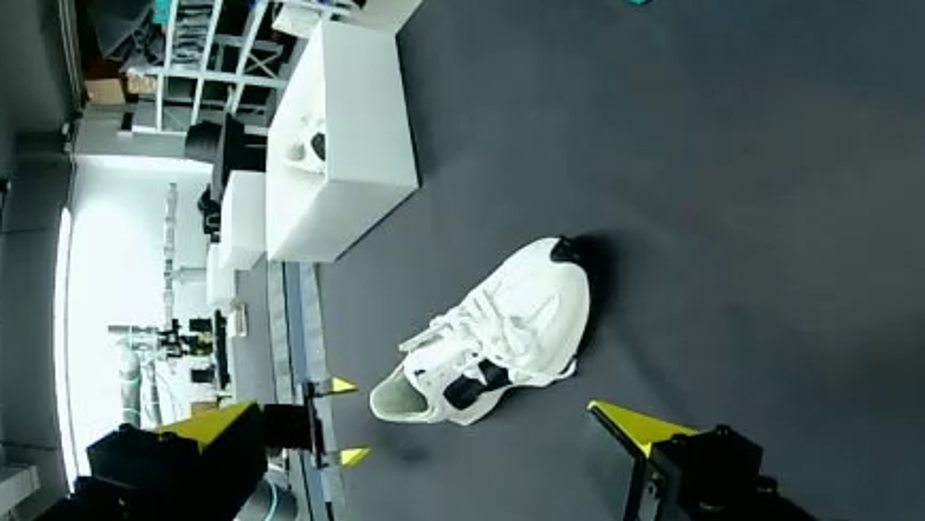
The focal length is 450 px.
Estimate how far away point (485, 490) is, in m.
0.487
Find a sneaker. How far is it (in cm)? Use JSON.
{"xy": [513, 334], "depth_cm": 36.7}
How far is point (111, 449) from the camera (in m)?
0.065
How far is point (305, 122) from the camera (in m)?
0.844
